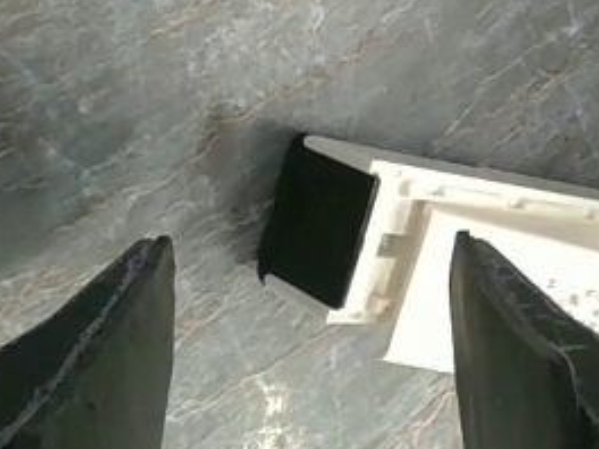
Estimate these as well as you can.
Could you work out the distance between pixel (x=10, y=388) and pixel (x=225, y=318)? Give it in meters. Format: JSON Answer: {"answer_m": 0.093}
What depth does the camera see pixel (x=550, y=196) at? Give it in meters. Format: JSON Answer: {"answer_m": 0.196}
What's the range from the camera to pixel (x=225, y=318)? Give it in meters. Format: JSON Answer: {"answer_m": 0.184}
